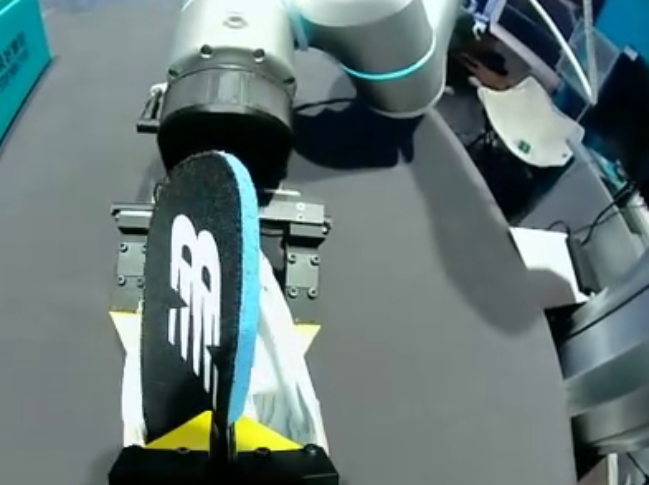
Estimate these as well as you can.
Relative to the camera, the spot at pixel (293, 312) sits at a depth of 0.20 m.
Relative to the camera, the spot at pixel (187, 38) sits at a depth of 0.20 m.
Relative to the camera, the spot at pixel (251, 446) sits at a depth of 0.09 m.
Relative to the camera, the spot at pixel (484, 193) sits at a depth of 0.43 m.
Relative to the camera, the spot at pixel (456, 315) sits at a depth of 0.30 m.
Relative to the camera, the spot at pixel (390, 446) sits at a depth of 0.22 m.
